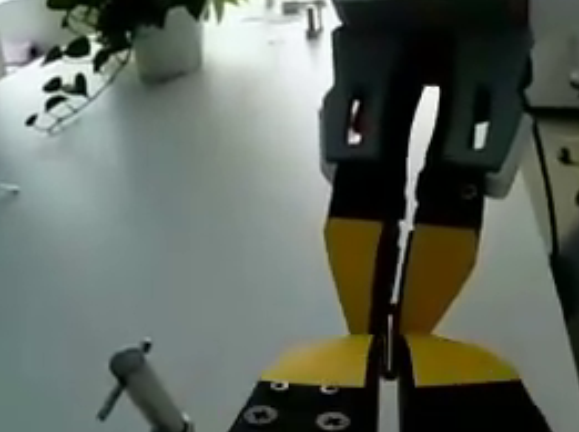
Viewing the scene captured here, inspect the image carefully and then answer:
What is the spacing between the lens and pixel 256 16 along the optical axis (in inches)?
49.56

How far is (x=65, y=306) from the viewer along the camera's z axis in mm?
343

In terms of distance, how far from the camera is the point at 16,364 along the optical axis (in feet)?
0.96

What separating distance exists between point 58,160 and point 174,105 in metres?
0.21

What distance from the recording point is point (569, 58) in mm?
1966

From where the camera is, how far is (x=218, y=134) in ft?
1.91

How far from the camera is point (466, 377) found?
0.09 metres

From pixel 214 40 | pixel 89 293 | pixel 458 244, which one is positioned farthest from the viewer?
pixel 214 40

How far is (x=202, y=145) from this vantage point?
1.832ft

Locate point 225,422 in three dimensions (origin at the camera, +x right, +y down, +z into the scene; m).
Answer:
(-0.041, 0.119, 0.252)

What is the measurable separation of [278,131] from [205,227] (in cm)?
19.6

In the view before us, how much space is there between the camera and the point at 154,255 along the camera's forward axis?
39.0cm

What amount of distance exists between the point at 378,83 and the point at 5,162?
616 millimetres

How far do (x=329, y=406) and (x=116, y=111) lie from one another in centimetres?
70.2

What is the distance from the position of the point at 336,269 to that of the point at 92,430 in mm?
203

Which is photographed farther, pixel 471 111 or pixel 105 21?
pixel 105 21

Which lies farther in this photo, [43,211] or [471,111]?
[43,211]

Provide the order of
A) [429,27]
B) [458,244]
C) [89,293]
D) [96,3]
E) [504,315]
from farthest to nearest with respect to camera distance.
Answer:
[96,3] → [89,293] → [504,315] → [429,27] → [458,244]

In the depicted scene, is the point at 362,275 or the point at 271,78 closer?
the point at 362,275

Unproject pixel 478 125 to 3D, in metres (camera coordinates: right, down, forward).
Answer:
(0.067, -0.032, 0.155)

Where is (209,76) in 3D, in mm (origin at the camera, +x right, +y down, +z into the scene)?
(-146, -239, 794)

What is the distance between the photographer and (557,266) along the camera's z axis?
30.9 centimetres

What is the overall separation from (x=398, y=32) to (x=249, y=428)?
154 mm
